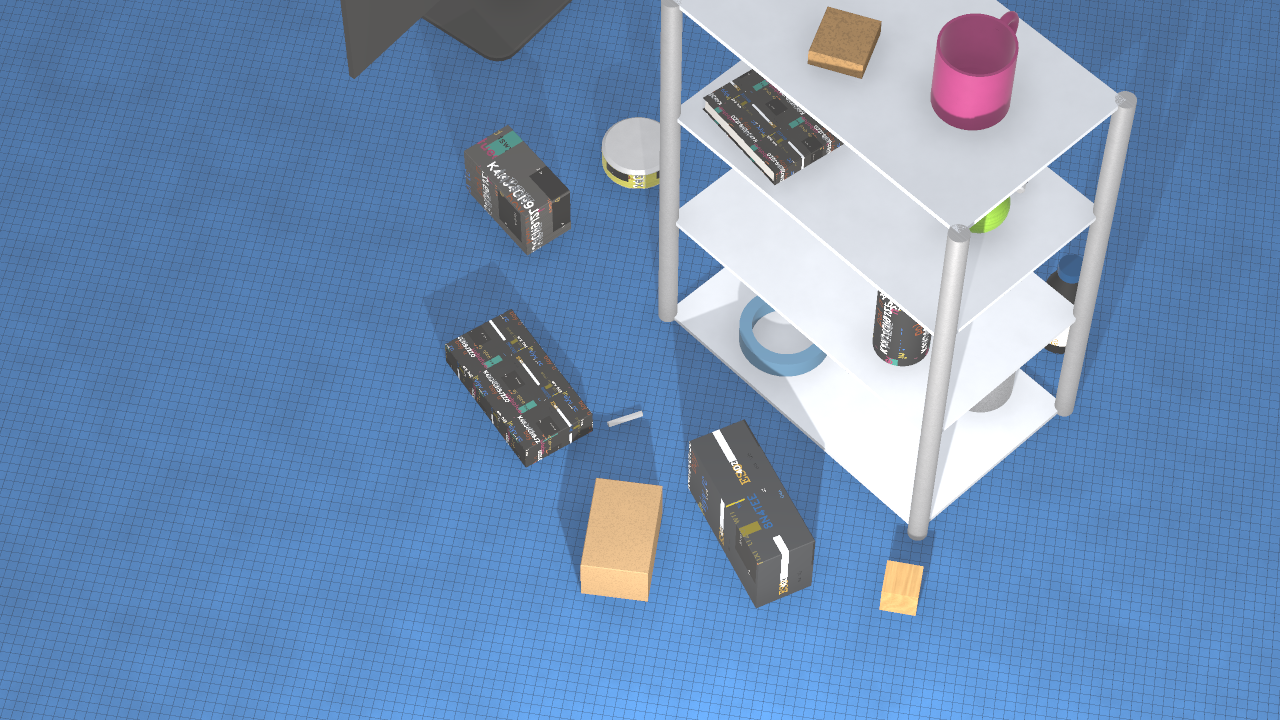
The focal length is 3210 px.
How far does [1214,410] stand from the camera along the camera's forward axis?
3563mm

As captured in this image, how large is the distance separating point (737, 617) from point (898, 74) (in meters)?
0.641

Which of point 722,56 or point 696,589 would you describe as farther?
point 722,56

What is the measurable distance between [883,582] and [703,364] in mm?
358

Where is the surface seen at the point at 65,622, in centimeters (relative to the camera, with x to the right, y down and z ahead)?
(-61.0, 27.9, 341.4)

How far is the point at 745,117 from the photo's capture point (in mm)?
3301

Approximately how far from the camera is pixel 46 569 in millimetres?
3450

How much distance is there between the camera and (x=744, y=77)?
3330 millimetres

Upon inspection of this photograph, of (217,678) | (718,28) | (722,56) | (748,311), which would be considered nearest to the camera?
(718,28)

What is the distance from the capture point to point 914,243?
10.617ft

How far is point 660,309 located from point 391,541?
41.2 centimetres

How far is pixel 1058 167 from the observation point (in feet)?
12.305

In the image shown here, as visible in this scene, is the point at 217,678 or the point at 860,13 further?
the point at 217,678

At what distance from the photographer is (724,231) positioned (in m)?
3.468

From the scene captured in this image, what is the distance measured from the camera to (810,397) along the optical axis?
11.698 ft

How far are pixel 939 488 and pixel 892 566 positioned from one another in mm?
135

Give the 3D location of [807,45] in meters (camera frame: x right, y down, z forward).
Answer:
(0.164, -0.308, 3.146)
